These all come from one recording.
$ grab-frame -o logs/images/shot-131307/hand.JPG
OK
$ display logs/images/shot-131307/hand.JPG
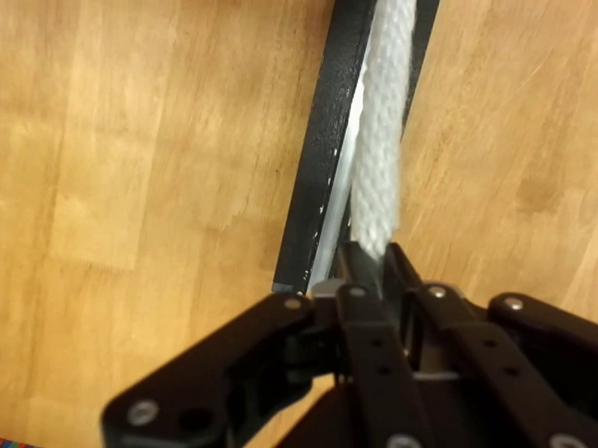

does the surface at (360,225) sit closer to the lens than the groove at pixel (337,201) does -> yes
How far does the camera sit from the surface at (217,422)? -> 84 mm
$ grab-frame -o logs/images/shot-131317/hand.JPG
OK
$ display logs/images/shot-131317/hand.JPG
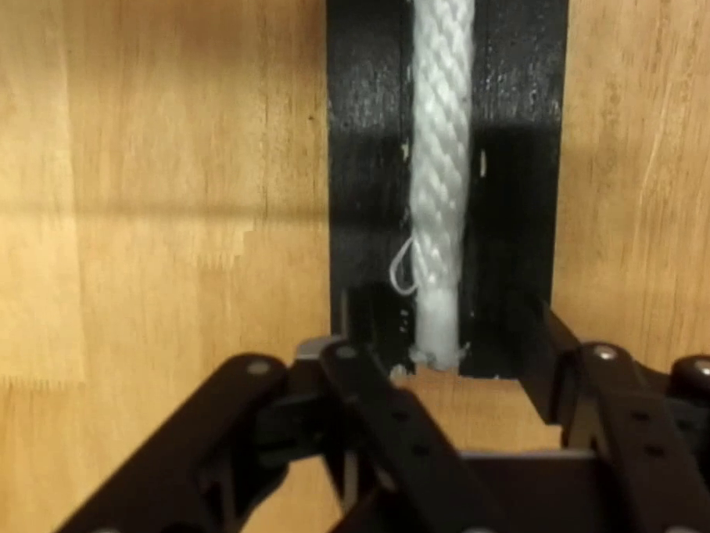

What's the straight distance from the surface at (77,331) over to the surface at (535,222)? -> 205 mm
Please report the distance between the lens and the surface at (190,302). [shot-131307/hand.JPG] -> 420 mm
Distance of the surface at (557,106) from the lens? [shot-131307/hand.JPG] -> 373 mm
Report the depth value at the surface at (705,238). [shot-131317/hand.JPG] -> 219 mm
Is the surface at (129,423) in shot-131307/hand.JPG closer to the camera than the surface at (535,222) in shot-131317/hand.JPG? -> yes
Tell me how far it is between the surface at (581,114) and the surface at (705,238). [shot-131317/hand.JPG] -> 66 mm
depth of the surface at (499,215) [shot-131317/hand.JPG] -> 172 mm
